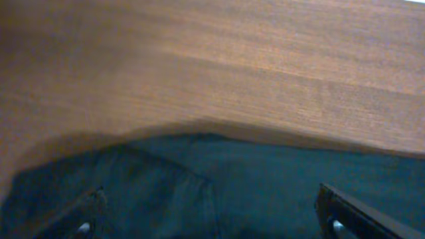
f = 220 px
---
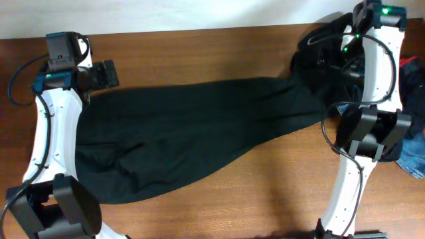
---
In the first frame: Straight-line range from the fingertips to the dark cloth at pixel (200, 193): 179 mm.
